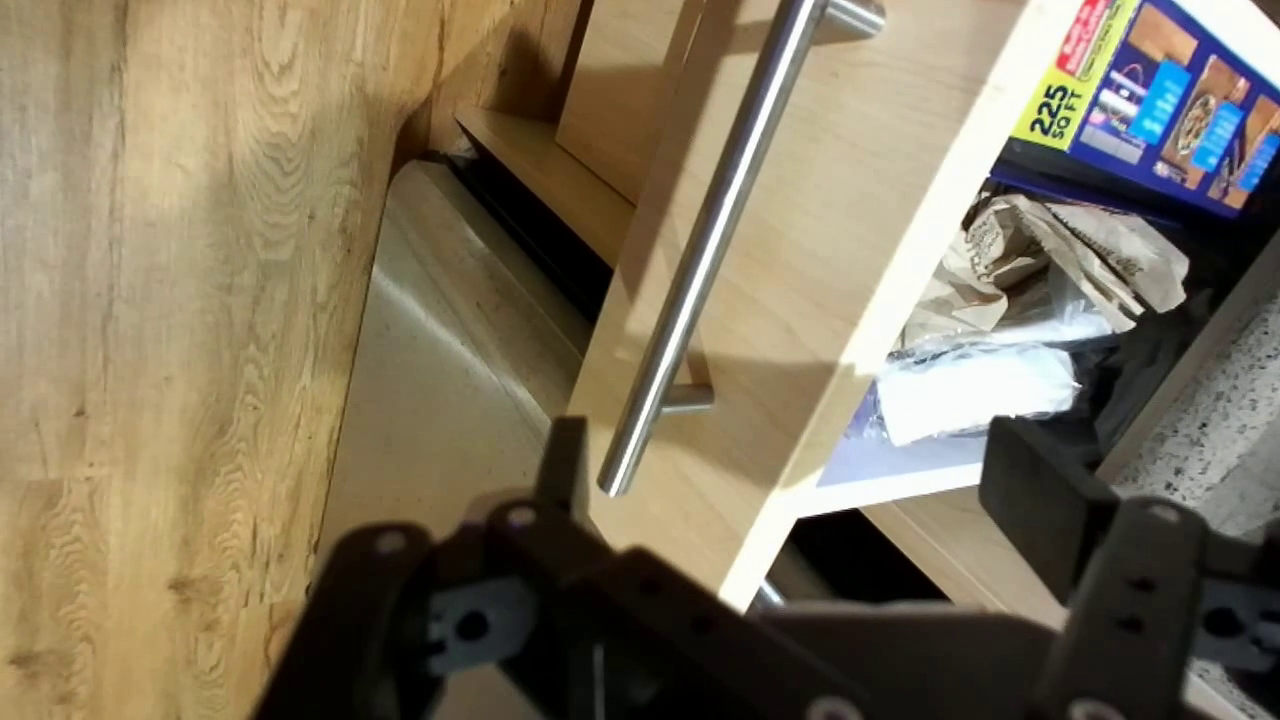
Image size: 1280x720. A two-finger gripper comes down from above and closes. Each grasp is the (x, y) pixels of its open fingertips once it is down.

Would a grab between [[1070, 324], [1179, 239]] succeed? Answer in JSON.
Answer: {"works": true}

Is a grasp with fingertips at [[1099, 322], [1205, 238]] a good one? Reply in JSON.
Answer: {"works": false, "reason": "finger_hits_object"}

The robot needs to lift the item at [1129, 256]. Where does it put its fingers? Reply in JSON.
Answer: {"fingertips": [[1056, 334], [1193, 216]]}

